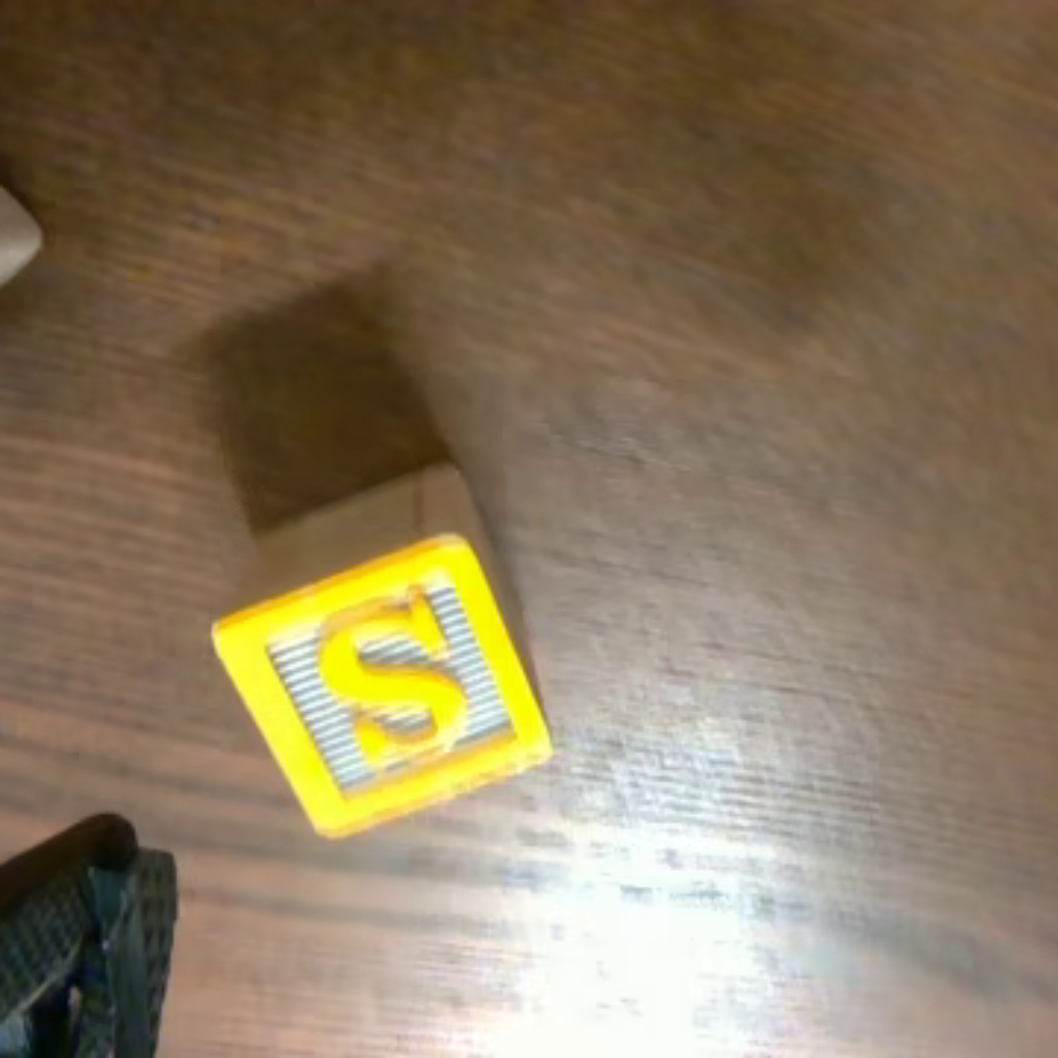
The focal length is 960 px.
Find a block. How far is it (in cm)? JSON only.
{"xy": [371, 659], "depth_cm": 11.3}
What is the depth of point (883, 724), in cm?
16.8
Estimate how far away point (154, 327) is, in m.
0.127
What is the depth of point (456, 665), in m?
0.115
